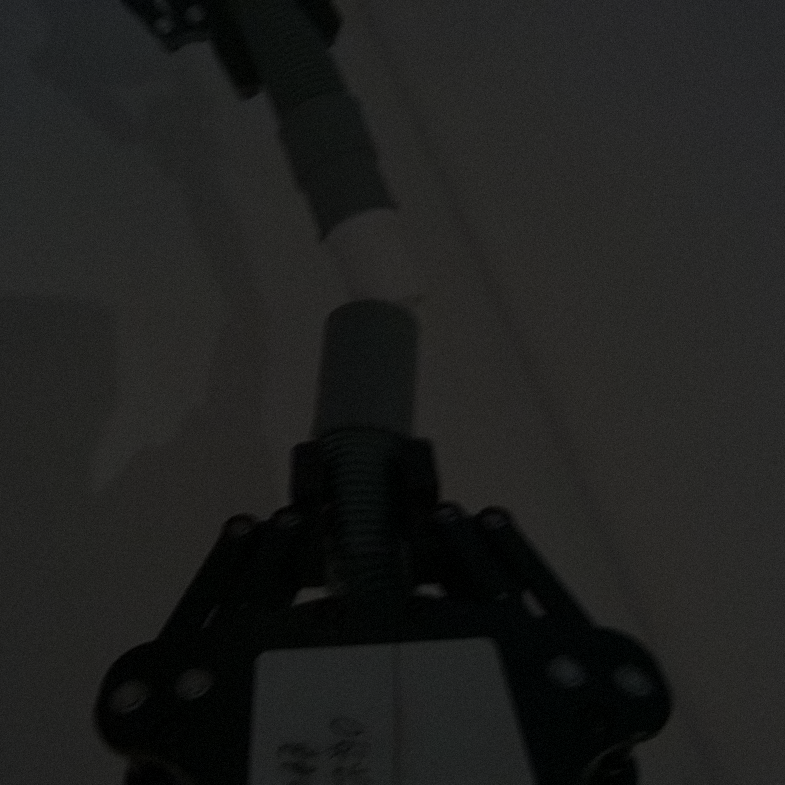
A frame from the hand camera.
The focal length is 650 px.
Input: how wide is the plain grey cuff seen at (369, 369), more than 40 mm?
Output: No
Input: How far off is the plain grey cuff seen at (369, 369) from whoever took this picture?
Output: 175 mm
